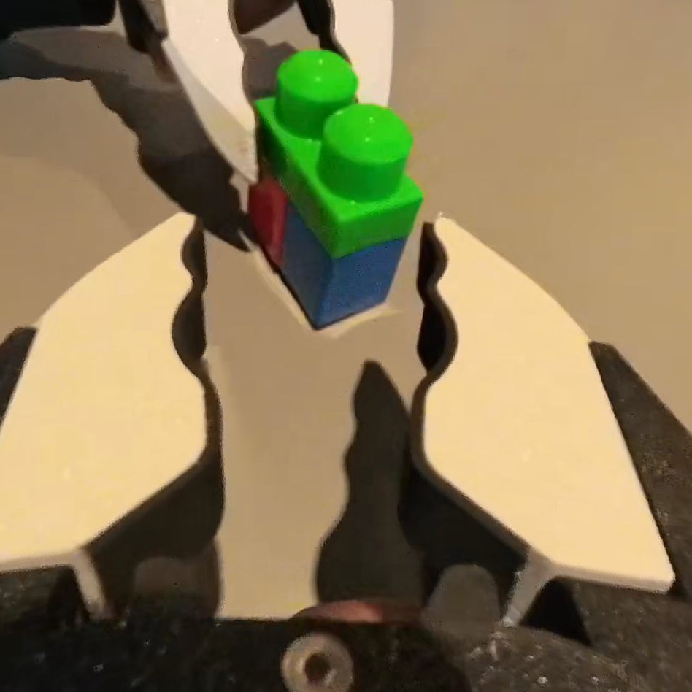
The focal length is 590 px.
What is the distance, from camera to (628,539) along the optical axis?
6.8cm

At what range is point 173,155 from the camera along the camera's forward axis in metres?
0.28

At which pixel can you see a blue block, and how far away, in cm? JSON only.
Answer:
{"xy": [348, 278], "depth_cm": 19.7}

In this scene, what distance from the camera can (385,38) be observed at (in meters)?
0.20

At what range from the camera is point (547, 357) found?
0.291ft

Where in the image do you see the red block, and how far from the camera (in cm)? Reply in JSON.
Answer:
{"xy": [268, 217], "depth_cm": 21.8}

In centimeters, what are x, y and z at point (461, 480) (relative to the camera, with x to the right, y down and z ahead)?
(1.3, 1.4, 7.2)

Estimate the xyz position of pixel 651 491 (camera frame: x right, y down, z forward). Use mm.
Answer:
(34, 15, 73)

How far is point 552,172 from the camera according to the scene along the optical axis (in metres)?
0.28

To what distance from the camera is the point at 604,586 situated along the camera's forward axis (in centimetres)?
6.4

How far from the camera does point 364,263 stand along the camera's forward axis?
0.636ft

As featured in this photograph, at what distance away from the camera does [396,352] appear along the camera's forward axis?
0.22 metres

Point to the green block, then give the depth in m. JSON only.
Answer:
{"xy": [340, 172], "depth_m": 0.166}
